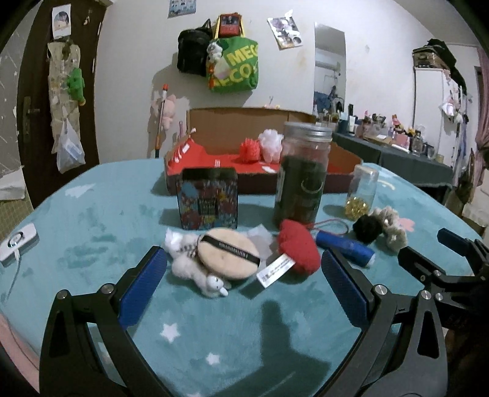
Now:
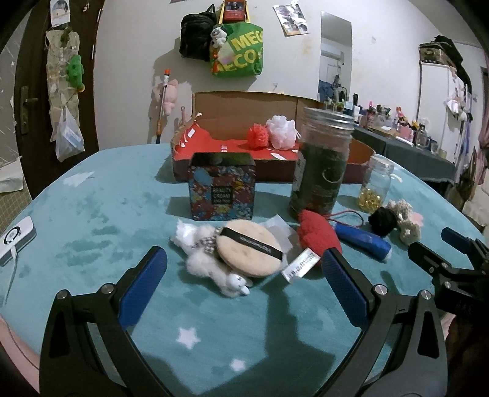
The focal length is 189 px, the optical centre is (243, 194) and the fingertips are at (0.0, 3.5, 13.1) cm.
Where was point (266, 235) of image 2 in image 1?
[245, 242]
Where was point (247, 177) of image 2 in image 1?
[229, 190]
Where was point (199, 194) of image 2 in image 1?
[187, 205]
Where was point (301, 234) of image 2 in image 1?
[280, 241]
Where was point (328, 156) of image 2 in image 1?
[306, 168]
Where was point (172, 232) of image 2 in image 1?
[162, 239]
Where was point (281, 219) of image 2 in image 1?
[264, 228]
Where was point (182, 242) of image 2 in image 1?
[170, 248]
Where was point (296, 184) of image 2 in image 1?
[278, 196]
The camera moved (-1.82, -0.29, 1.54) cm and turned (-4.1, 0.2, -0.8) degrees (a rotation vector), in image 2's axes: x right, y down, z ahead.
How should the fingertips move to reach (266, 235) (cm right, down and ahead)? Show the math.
In image 1: (245, 242)
Lens distortion: small
With the camera's turn undone = (245, 242) rotated by (4.1, -0.2, 0.8) degrees = (244, 228)
Disparity in x = 244 − 266 = -22 px
Pixels from centre = 244 − 243 = 1 px
Depth = (focal length × move right − pixels from centre × move ahead) ÷ disparity = (189 × (-1.82) − 1 × 1.54) ÷ (-22) = (-343.98 − 1.54) ÷ (-22) = -345.52 ÷ (-22) = 15.7 cm
Right of the camera = (x − centre x) × depth ÷ focal length = (266 − 243) × 15.7 ÷ 189 = 1.9 cm
Down from the camera = (y − centre y) × depth ÷ focal length = (235 − 194) × 15.7 ÷ 189 = 3.4 cm
Offset = (right, down, depth) − fingertips = (1.9, 3.4, 15.7) − (0.0, 3.5, 13.1) = (1.9, -0.1, 2.6) cm
Between the fingers? no
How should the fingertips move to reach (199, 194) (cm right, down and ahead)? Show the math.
In image 1: (187, 205)
Lens distortion: small
With the camera's turn undone = (187, 205) rotated by (4.1, -0.2, 0.8) degrees = (186, 191)
Disparity in x = 186 − 199 = -13 px
Pixels from centre = 186 − 243 = -57 px
Depth = (focal length × move right − pixels from centre × move ahead) ÷ disparity = (189 × (-1.82) − (-57) × 1.54) ÷ (-13) = (-343.98 − (-87.78)) ÷ (-13) = -256.2 ÷ (-13) = 19.7 cm
Right of the camera ≈ -4.7 cm
Down from the camera ≈ -0.1 cm
Offset = (right, down, depth) − fingertips = (-4.7, -0.1, 19.7) − (0.0, 3.5, 13.1) = (-4.7, -3.6, 6.6) cm
Between the fingers? no
